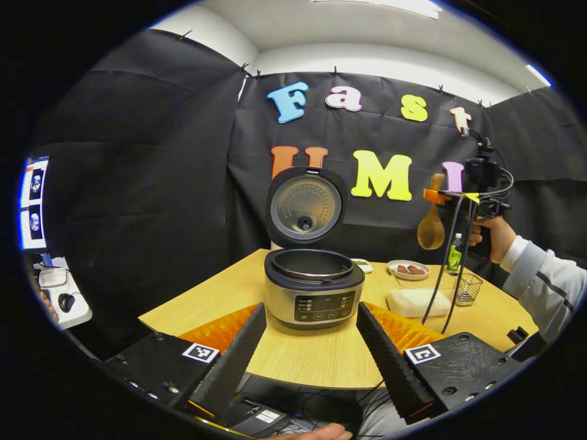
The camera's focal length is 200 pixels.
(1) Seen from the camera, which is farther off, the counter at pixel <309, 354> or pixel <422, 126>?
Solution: pixel <422, 126>
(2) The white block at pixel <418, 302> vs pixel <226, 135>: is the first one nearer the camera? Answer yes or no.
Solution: yes
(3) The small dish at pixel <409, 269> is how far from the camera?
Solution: 74.2 cm
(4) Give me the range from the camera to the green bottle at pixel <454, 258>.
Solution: 65.1 cm
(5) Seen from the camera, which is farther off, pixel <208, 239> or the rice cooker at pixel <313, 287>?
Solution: pixel <208, 239>
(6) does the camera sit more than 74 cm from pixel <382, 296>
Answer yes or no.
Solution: no
